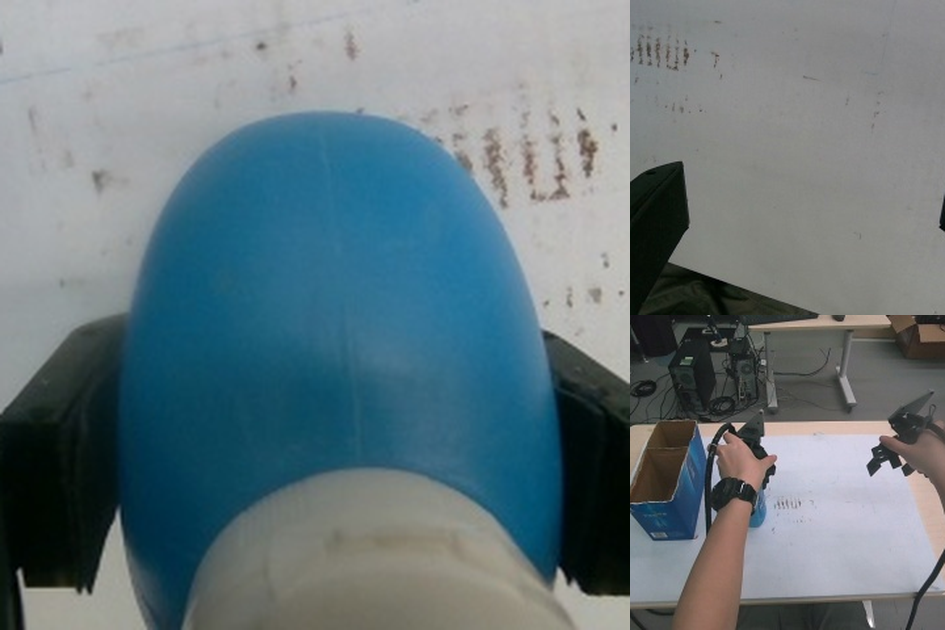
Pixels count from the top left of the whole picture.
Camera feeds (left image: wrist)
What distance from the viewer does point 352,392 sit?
7.1cm

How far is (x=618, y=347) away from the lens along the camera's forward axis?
0.793 ft

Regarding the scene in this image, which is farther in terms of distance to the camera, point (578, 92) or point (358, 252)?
point (578, 92)

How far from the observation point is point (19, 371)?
0.722 feet

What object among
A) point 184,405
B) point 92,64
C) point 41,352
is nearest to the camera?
point 184,405

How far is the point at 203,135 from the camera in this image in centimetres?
20.7

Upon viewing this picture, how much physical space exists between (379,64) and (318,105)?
0.026 metres

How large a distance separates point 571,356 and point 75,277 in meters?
0.179

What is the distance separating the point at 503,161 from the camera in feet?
0.722

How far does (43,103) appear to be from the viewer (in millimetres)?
199

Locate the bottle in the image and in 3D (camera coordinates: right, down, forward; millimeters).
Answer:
(334,316), at (2, 0, 74)

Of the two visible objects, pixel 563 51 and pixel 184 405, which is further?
pixel 563 51

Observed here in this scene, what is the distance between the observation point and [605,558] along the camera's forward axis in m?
0.083

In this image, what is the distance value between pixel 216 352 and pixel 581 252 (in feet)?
0.645

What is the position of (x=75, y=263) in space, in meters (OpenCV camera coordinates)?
(-0.094, -0.020, 0.213)

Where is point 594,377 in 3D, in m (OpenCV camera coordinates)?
(0.042, 0.009, 0.091)

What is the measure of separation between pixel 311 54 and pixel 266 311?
16.0 cm

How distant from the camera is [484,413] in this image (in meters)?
0.076
